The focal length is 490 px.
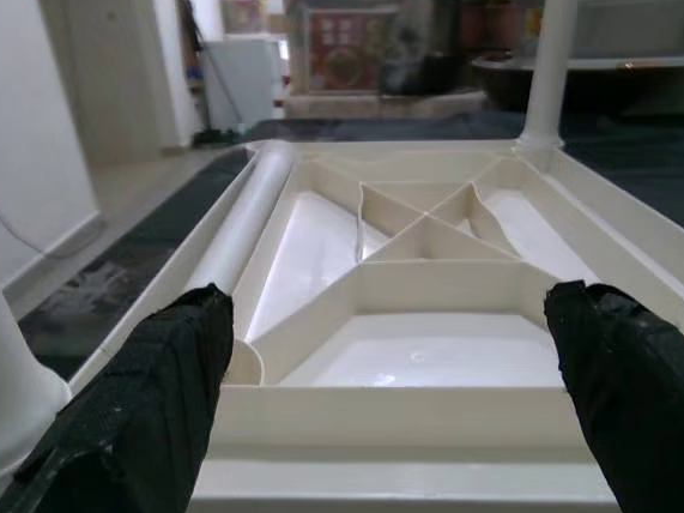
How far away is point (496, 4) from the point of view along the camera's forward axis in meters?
1.118

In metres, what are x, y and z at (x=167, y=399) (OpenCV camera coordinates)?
(-0.026, 0.021, 0.072)

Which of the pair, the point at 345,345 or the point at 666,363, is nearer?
the point at 666,363

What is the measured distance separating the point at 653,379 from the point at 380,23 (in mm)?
1191

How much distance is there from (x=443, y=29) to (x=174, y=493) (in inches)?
48.23

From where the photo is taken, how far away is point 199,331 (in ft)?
0.283

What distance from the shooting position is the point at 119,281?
0.359 m

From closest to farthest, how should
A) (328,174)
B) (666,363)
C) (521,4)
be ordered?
(666,363)
(328,174)
(521,4)

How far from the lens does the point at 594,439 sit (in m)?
0.085

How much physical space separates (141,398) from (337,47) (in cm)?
120.0

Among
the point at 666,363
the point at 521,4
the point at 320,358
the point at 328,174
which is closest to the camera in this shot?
the point at 666,363

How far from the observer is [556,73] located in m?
0.502

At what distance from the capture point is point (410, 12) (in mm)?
1107

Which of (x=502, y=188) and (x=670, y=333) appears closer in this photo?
(x=670, y=333)

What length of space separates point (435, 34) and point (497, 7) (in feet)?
0.496

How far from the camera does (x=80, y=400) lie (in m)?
0.066

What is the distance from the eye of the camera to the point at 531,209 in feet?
1.458

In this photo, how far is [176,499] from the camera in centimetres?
7.5

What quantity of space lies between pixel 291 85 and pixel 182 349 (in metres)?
1.212

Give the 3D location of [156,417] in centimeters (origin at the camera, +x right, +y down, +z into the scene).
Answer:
(-2.6, 2.2, 6.8)

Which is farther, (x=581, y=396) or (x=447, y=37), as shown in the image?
(x=447, y=37)

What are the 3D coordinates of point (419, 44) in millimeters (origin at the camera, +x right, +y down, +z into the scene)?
(182, -493, 1125)

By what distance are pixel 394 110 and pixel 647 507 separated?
3.772ft
